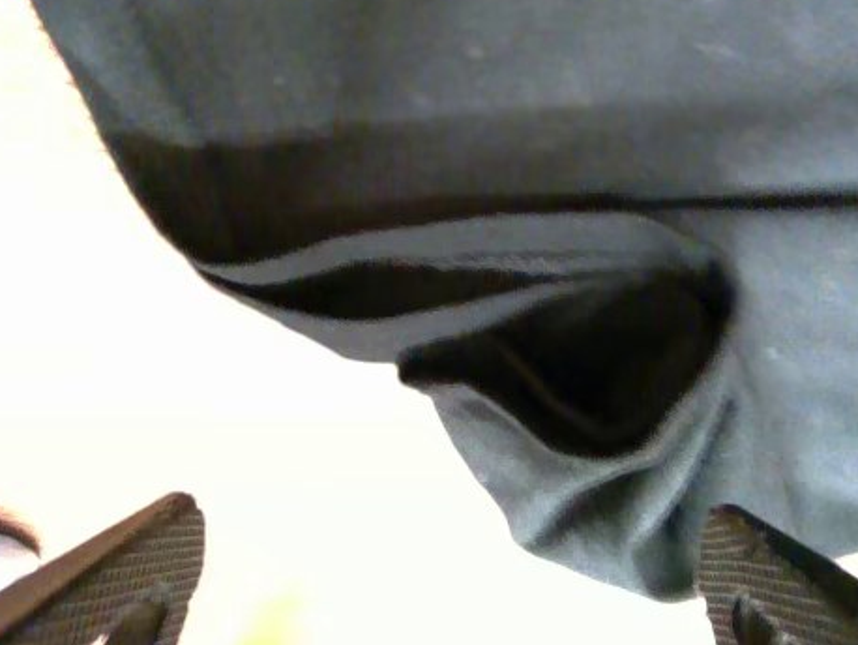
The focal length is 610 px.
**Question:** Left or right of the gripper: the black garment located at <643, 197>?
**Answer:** right

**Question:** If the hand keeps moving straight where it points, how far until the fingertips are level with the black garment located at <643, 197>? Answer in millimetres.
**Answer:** 56

